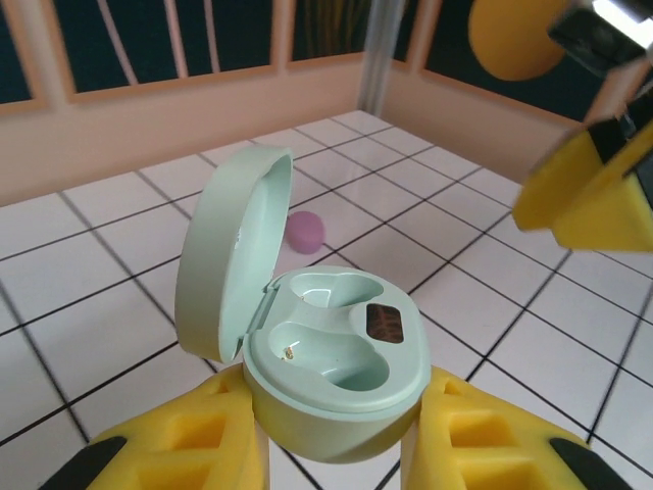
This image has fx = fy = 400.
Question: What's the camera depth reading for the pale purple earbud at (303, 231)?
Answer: ~47.0 cm

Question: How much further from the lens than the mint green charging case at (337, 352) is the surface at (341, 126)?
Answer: ~70.4 cm

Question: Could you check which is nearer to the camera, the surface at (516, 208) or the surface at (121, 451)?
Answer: The surface at (121, 451)

